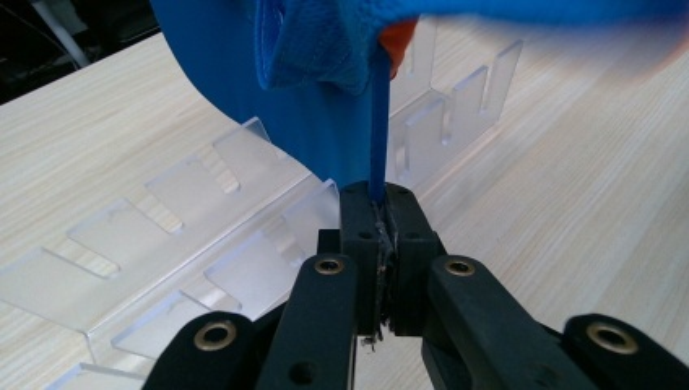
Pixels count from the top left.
Pixel [475, 252] sits 204mm from the camera.
Pixel [129, 229] sits 179mm from the camera.
Pixel [637, 221] sits 205mm from the camera.
Pixel [519, 278] sits 193mm from the camera.
Pixel [43, 329] sits 204mm from the camera.
